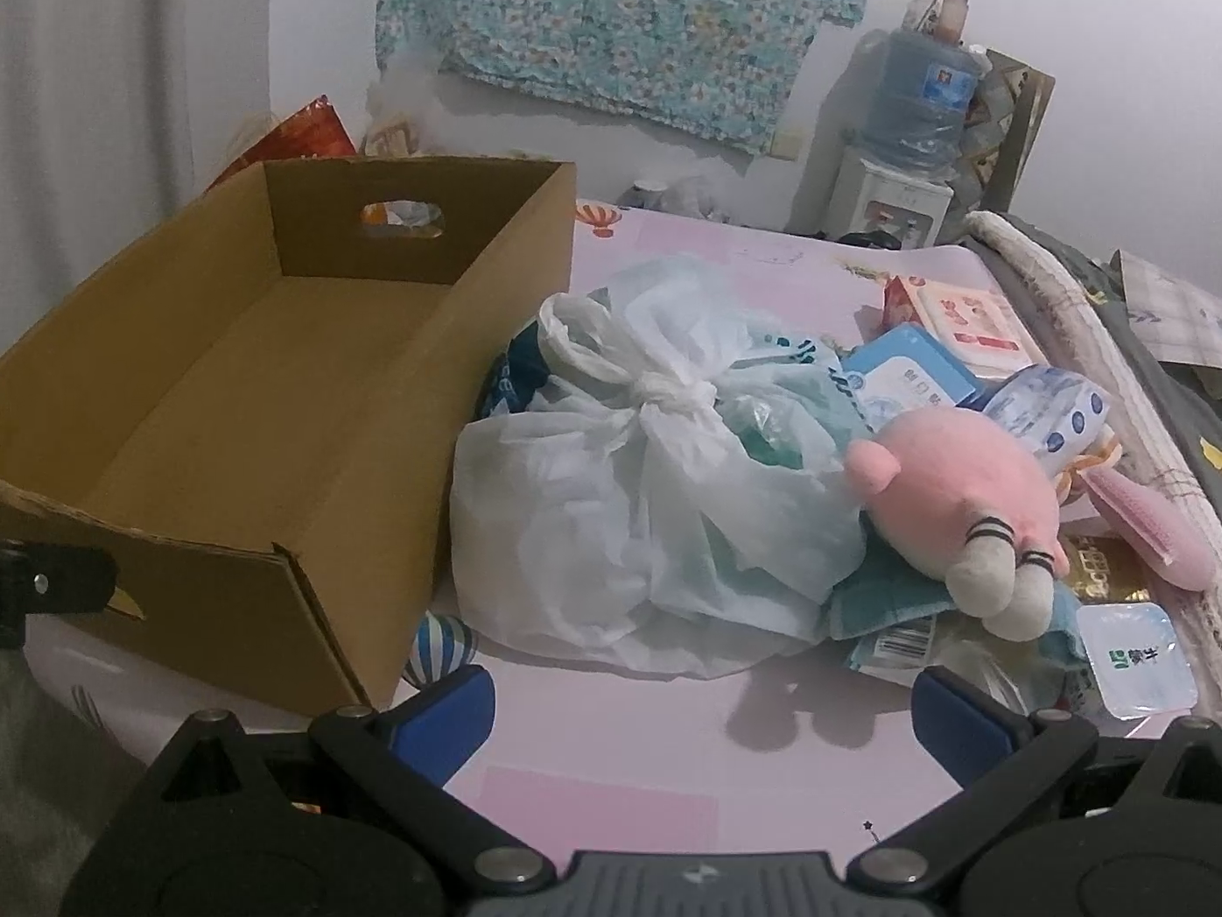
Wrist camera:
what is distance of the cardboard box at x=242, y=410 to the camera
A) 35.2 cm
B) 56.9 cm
A
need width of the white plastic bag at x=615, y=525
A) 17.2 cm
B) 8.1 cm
A
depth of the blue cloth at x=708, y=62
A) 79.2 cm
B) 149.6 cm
B
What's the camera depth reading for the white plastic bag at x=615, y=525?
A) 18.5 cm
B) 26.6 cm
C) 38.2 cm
B
